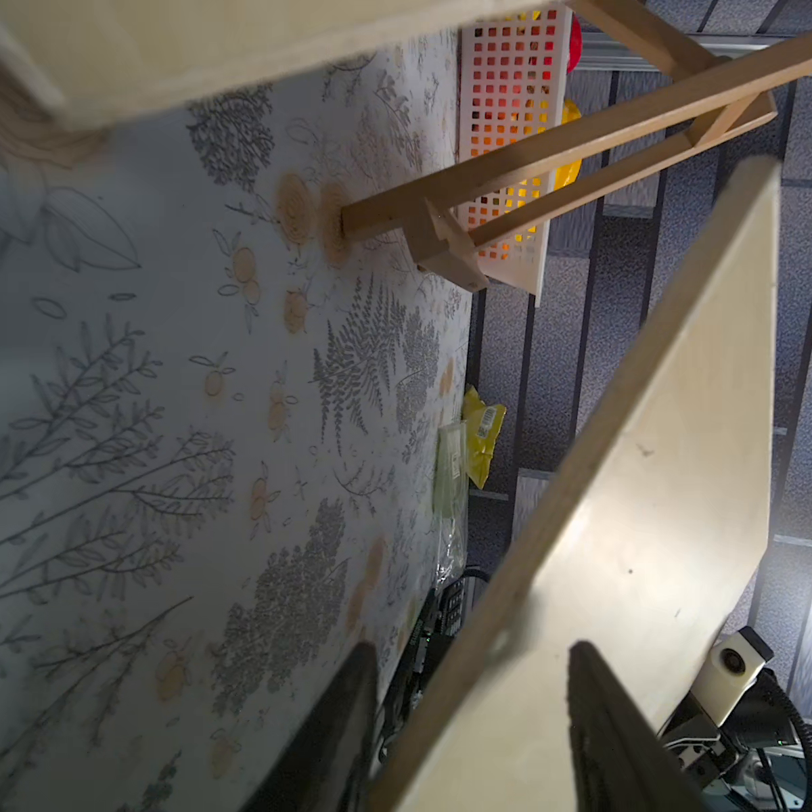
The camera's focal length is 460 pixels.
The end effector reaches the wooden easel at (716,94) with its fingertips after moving 12 centimetres right, 11 centimetres up and 20 centimetres forward.
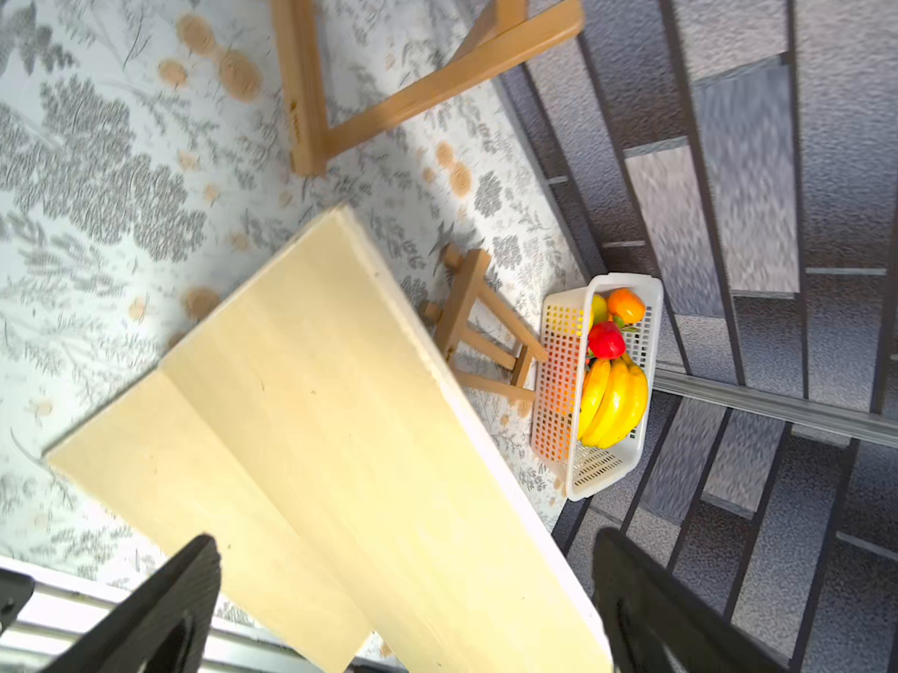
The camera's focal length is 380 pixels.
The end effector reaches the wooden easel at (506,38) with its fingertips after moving 8 centimetres right, 14 centimetres up and 27 centimetres forward.
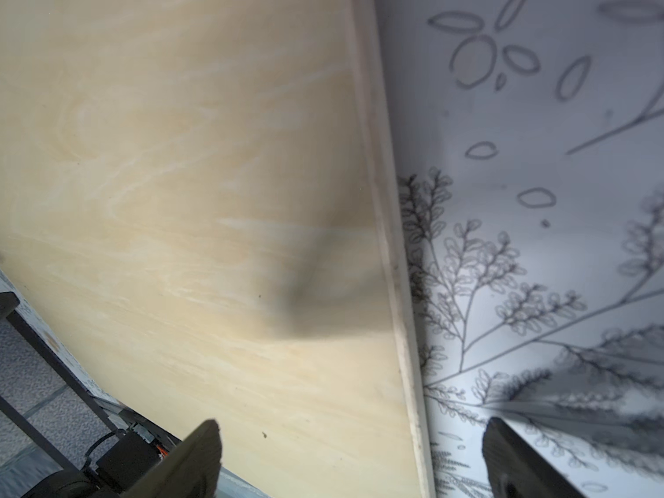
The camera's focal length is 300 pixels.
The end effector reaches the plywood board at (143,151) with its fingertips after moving 7 centimetres left, 8 centimetres up and 4 centimetres forward.
